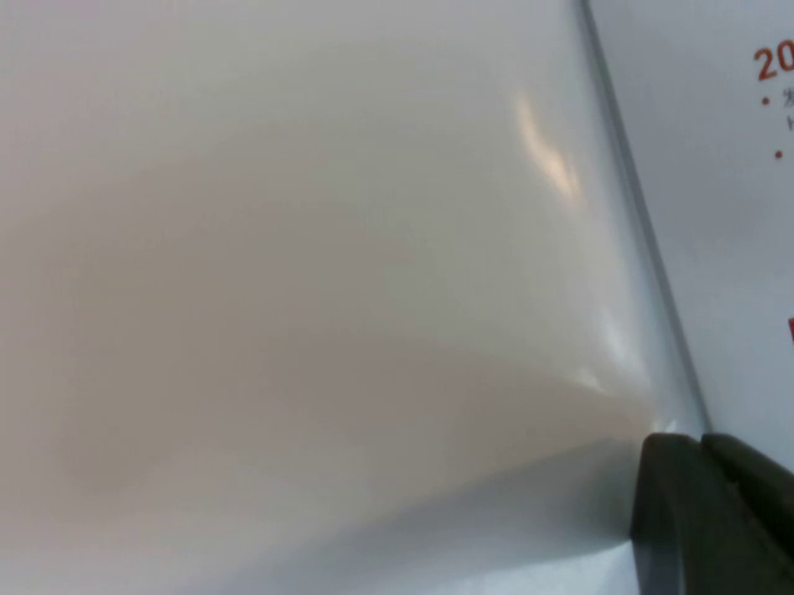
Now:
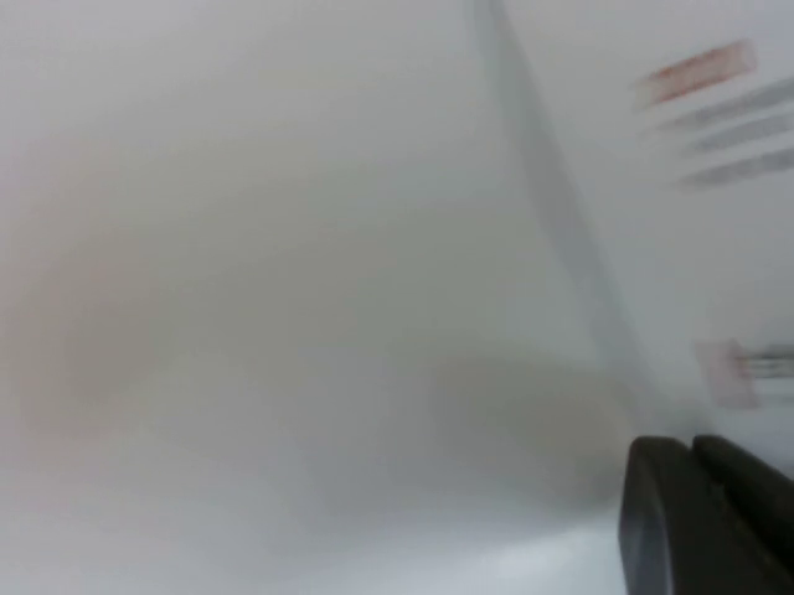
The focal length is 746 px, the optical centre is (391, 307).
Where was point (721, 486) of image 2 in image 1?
on the gripper
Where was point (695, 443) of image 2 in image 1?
on the gripper
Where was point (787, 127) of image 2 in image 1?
out of view
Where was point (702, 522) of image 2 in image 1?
on the gripper
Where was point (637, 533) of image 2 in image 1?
on the gripper
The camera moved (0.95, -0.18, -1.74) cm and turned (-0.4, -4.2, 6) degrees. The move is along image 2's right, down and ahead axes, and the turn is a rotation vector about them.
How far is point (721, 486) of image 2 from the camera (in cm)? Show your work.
In image 1: it moves with the camera, so can't triangulate
Estimated depth ≈ 9.6 cm
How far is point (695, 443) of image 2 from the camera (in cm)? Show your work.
In image 1: it moves with the camera, so can't triangulate
Estimated depth ≈ 11.0 cm
